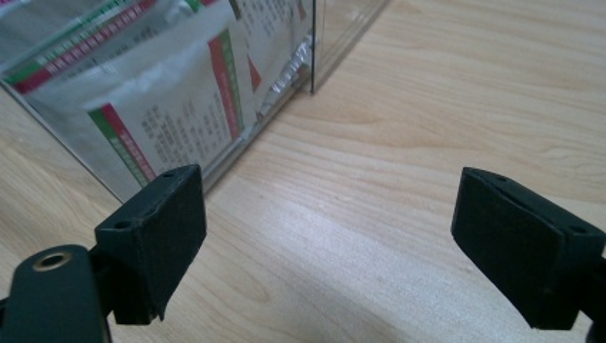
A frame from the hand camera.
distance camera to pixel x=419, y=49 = 25.2 cm
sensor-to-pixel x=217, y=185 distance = 17.0 cm
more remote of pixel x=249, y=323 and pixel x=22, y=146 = pixel x=22, y=146
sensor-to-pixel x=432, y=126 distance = 19.8 cm
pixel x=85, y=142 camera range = 9.9 cm
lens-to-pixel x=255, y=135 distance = 18.4 cm
